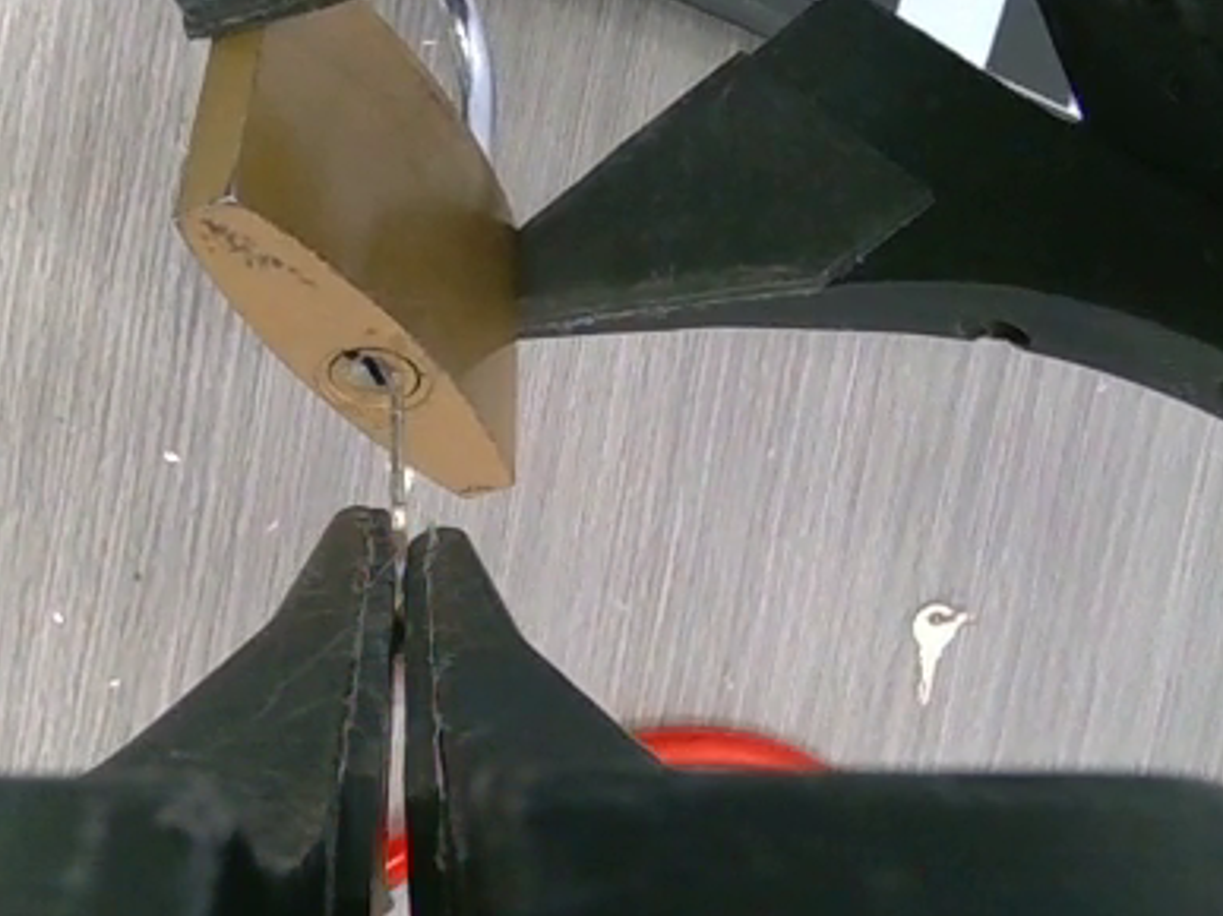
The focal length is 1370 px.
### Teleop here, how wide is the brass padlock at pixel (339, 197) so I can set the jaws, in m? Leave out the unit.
0.067

